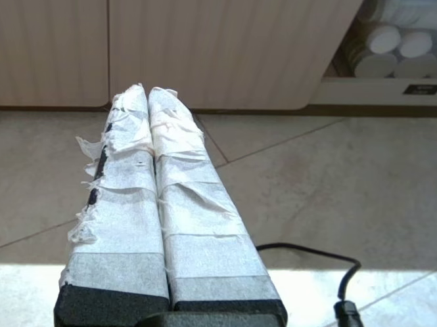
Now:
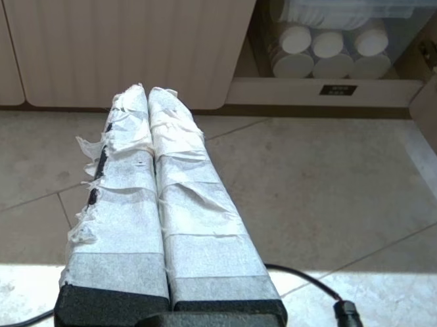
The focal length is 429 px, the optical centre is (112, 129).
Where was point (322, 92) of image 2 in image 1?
[406, 91]
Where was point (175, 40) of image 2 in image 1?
[272, 41]
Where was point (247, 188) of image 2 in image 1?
[335, 188]
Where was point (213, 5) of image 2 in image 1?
[318, 6]
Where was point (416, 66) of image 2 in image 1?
out of view
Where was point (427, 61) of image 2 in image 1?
out of view
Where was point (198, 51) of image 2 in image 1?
[293, 52]
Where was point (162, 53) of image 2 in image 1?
[257, 54]
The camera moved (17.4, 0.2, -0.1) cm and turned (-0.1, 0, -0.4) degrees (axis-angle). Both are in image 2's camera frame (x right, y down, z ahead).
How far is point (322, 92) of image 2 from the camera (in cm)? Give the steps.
In image 1: (406, 91)
Lens distortion: small
With the camera's turn undone = (406, 91) rotated by (0.1, 0, 0.4) degrees = (406, 92)
Shift in x = 406 - 322 = 84 px
Pixels from centre = 406 - 112 = 294 px
Depth = (focal length * move right - pixels from centre * move ahead) / shift = (429 * 17.4 - 294 * (-0.1)) / 84 = (7464.6 - (-29.4)) / 84 = 7494 / 84 = 89.2 cm
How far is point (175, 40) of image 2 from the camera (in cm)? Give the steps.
In image 1: (272, 41)
Lens distortion: small
With the camera's turn undone = (272, 41) rotated by (0.1, 0, 0.4) degrees = (273, 41)
Shift in x = 273 - 175 = 98 px
Pixels from centre = 273 - 112 = 161 px
Depth = (focal length * move right - pixels from centre * move ahead) / shift = (429 * 17.4 - 161 * (-0.1)) / 98 = (7464.6 - (-16.1)) / 98 = 7480.7 / 98 = 76.3 cm
